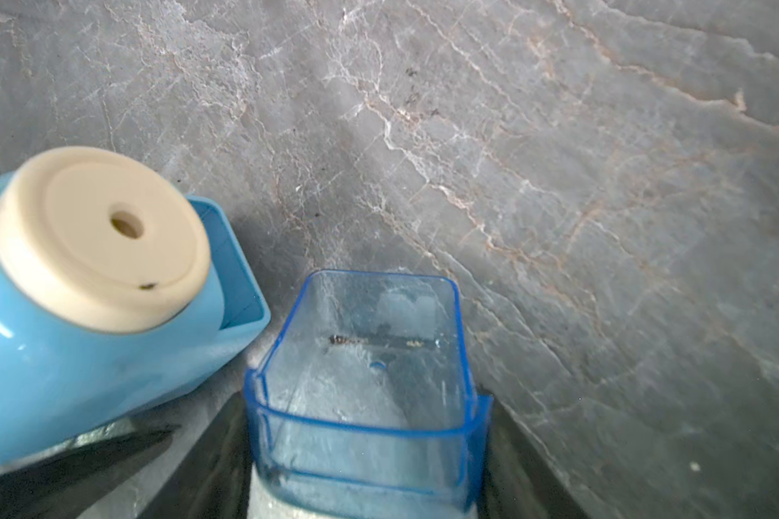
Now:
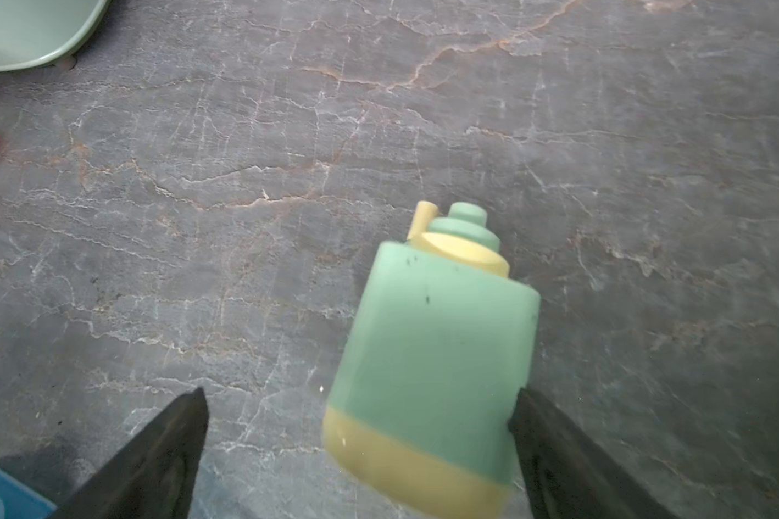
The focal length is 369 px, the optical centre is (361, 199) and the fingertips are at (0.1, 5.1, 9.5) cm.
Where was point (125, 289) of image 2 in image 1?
[447, 109]
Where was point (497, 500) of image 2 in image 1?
out of view
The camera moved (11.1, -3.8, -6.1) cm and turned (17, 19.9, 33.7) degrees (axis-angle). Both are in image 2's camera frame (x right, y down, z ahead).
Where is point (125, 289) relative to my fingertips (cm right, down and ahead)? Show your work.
In image 1: (447, 109)
Lens distortion: small
Corrected for the turn = (447, 109) rotated by (-17, -19.9, -33.7) degrees = (292, 221)
Shift in x = 292 − 125 = 167 px
Pixels from centre = 292 − 361 = -69 px
Depth = (focal length × move right − pixels from centre × move ahead) / shift = (369 × 11.1 − (-69) × (-6.1)) / 167 = (4095.9 − 420.9) / 167 = 3675 / 167 = 22.0 cm
Right of the camera ≈ -14.1 cm
Down from the camera ≈ 5.0 cm
From the fingertips = (right, down, depth) − fingertips = (-14.1, 5.0, 22.0) − (0.1, 5.1, 9.5) = (-14.2, -0.1, 12.5) cm
Would the fingertips close on that exact spot? no
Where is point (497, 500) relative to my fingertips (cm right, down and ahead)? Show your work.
In image 1: out of view, so can't triangulate
Depth ≈ 9.3 cm
Right of the camera ≈ 3.4 cm
Down from the camera ≈ 7.1 cm
From the fingertips = (right, down, depth) − fingertips = (3.4, 7.1, 9.3) − (0.1, 5.1, 9.5) = (3.3, 2.0, -0.2) cm
Would the fingertips close on that exact spot? maybe
